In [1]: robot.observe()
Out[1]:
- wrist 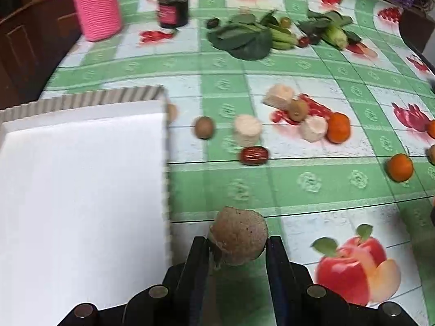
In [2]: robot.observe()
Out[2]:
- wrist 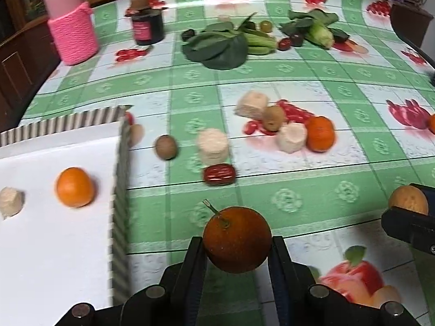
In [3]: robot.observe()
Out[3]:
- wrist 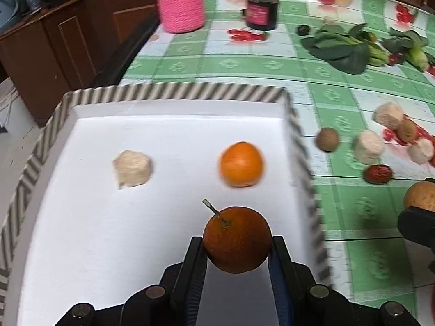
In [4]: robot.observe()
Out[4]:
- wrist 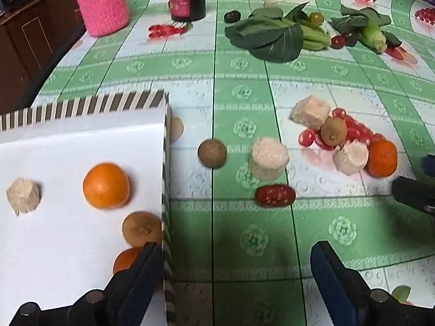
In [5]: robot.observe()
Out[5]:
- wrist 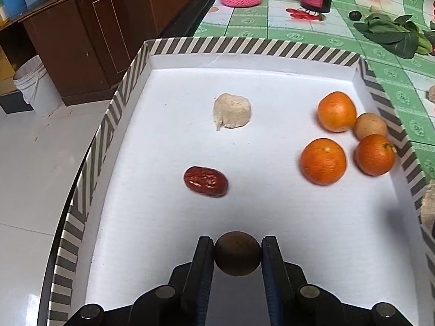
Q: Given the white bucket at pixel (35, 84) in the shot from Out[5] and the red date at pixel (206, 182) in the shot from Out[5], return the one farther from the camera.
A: The more distant is the white bucket.
